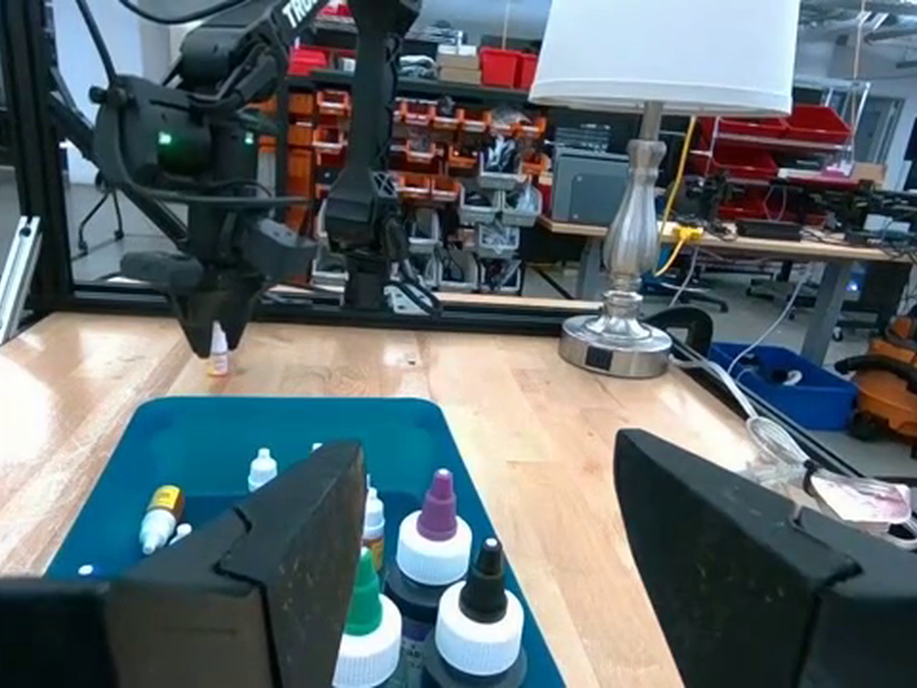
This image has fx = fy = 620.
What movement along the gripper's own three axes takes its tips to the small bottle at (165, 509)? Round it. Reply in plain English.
Roughly 6 in left, 6 in down and 8 in forward.
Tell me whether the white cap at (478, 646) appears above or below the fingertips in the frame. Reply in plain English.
The white cap at (478, 646) appears below the fingertips in the frame.
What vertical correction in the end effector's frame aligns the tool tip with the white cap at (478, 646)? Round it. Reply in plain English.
For the arm to point straight at the white cap at (478, 646), its up/down shift in the gripper frame is 4 in down.
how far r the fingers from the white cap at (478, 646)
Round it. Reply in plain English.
The fingertips are 4 in from the white cap at (478, 646).
